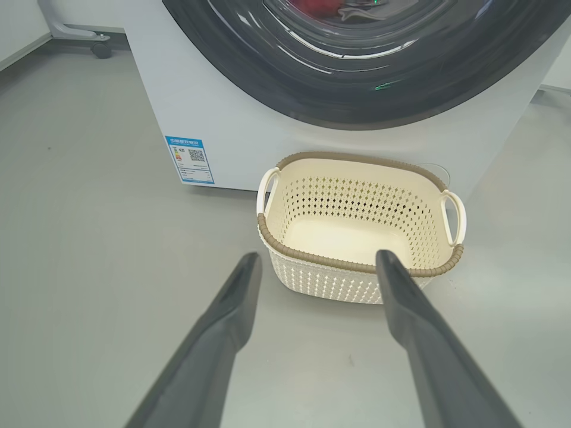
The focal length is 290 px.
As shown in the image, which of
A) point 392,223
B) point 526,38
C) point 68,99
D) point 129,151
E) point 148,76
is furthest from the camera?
point 68,99

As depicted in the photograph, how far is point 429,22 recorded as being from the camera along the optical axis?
326mm

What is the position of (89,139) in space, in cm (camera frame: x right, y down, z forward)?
(-43.5, -16.5, 68.7)

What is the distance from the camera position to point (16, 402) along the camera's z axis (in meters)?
0.344

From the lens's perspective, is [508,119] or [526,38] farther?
[508,119]

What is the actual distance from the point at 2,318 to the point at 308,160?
0.491m

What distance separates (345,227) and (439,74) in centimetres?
29.0

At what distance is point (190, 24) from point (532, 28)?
1.238ft

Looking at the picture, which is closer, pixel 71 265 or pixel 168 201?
pixel 71 265

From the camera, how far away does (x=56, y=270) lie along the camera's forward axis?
467mm

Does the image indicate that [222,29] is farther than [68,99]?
No

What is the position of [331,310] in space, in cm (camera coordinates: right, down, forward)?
(6.9, 14.4, 42.8)

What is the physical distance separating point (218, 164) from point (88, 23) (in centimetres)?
79.6

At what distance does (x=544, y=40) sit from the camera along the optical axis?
0.948 ft

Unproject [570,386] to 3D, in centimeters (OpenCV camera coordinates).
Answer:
(39.9, 24.3, 34.7)

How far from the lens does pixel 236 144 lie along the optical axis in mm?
508

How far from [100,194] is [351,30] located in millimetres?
517

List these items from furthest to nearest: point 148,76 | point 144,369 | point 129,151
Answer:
point 129,151
point 148,76
point 144,369

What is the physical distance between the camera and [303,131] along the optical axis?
1.531 feet

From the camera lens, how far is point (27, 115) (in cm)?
74.6

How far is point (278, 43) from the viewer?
0.354 m

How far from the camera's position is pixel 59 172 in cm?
61.3

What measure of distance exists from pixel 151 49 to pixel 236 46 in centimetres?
13.4
